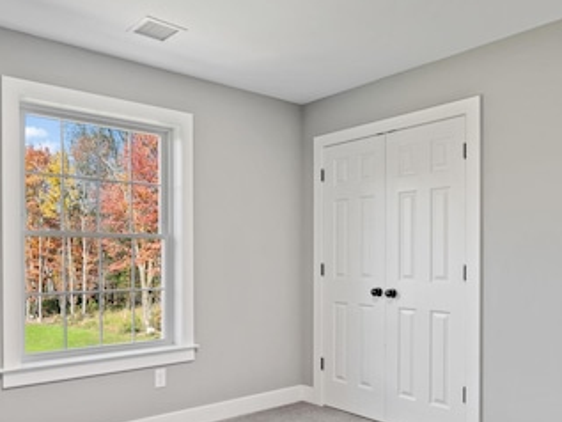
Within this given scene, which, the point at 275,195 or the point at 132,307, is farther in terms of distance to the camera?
the point at 275,195

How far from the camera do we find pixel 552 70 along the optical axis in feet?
10.3

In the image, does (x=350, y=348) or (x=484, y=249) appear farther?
(x=350, y=348)

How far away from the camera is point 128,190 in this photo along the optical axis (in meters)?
3.77

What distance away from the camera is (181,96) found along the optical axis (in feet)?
13.0

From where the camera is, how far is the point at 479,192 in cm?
339

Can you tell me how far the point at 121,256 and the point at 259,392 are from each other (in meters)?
1.55

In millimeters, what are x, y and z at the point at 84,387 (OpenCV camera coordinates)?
(-1232, 1109, 3297)

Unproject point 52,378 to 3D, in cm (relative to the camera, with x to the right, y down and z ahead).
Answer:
(-136, 101, 315)

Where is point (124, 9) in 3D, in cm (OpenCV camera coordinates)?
(-82, -104, 297)

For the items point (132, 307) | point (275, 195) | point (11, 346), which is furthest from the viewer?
point (275, 195)

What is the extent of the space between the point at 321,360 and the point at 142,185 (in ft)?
6.53

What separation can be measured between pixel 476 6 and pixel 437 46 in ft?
1.77

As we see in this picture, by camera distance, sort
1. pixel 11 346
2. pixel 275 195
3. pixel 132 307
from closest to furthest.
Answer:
1. pixel 11 346
2. pixel 132 307
3. pixel 275 195

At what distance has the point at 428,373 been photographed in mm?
3582

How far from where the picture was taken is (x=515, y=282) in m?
3.17

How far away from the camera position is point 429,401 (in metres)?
3.55

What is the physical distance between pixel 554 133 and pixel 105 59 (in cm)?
275

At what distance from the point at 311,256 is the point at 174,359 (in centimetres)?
145

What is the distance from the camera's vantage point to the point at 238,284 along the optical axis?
416cm

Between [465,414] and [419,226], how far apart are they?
4.13 ft

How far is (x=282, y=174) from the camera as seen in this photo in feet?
14.9

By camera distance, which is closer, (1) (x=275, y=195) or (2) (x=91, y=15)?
(2) (x=91, y=15)
